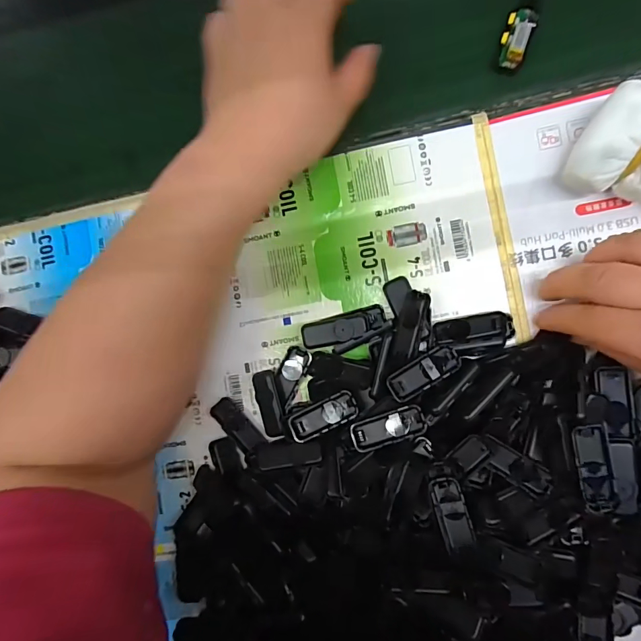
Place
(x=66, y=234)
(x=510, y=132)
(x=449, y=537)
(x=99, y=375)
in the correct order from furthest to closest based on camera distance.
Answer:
1. (x=66, y=234)
2. (x=510, y=132)
3. (x=449, y=537)
4. (x=99, y=375)

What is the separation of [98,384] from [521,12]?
35.1cm

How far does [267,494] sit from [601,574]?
207 millimetres

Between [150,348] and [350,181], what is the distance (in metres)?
0.17

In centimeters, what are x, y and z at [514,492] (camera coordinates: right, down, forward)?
(11.5, 10.2, 22.8)

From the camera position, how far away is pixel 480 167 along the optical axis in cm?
26.4

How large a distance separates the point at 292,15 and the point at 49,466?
254mm

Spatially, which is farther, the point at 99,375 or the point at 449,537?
the point at 449,537

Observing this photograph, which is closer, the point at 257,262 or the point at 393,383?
the point at 393,383

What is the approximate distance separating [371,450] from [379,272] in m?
0.12

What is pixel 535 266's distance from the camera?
0.26 meters

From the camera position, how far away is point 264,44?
0.697ft

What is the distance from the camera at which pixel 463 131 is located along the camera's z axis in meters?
0.27

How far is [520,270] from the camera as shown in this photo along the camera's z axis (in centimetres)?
25.8

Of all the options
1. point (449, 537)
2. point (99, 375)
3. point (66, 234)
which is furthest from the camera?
point (66, 234)

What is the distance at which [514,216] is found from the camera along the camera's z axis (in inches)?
10.20

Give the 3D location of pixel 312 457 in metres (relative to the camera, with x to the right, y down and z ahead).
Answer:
(-0.005, 0.090, 0.261)

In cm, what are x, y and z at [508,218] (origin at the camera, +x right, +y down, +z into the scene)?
(12.5, -6.8, 26.0)

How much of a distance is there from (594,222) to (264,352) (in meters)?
0.24

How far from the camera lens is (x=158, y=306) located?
0.21m

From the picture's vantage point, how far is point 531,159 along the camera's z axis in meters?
0.26

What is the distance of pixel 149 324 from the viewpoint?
0.703ft

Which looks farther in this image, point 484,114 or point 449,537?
point 484,114
